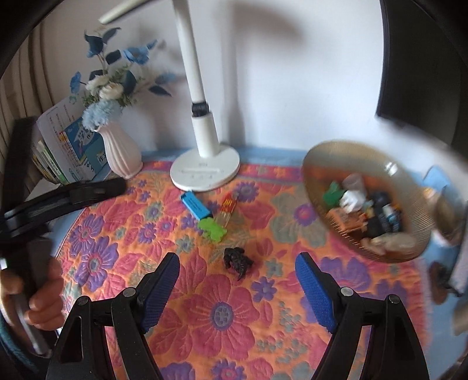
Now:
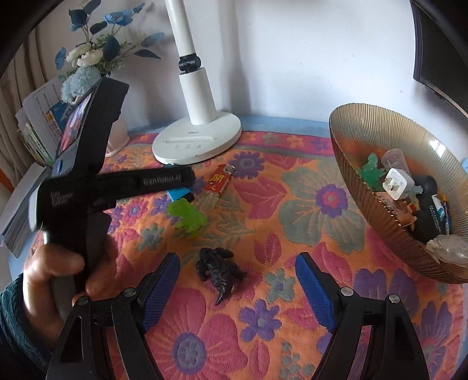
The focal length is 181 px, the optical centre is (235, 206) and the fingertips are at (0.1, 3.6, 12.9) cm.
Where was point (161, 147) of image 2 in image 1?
[179, 176]
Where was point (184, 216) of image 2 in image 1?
[212, 229]
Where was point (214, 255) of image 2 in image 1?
[235, 251]
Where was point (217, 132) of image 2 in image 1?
[222, 165]
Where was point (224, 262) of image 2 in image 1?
[241, 255]
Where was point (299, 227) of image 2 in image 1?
[283, 233]
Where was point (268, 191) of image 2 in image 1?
[262, 211]
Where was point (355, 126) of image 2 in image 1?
[324, 159]
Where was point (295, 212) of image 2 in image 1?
[281, 223]
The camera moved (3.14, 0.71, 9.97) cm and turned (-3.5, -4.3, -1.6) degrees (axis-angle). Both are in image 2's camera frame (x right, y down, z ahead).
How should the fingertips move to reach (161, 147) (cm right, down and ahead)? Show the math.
Match in image 1: (179, 176)
Lens distortion: too large to triangulate
Depth ≈ 26.5 cm
Right of the camera ≈ -12.0 cm
Down from the camera ≈ -9.6 cm
From the fingertips = (right, down, depth) − fingertips = (-12.0, -9.6, 26.5) − (0.1, 3.6, 12.9) = (-12.1, -13.2, 13.6) cm
If I closed now, would that point be between the fingertips? no
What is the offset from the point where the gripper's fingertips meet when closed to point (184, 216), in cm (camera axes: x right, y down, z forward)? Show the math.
Match in image 1: (212, 229)
Lens distortion: small
With the camera's turn undone = (212, 229) rotated by (3.5, 4.3, 1.6) degrees = (225, 217)
Shift in x = 225 − 184 = 41 px
Pixels from centre = 225 − 235 = -10 px
Depth = (focal length × move right − pixels from centre × move ahead) / shift = (181 × 3.14 − (-10) × 9.97) / 41 = (568.34 − (-99.7)) / 41 = 668.04 / 41 = 16.3 cm
Right of the camera ≈ -4.8 cm
Down from the camera ≈ 0.9 cm
From the fingertips = (right, down, depth) − fingertips = (-4.8, 0.9, 16.3) − (0.1, 3.6, 12.9) = (-4.9, -2.7, 3.4) cm
If I closed now, would that point be between the fingertips? no
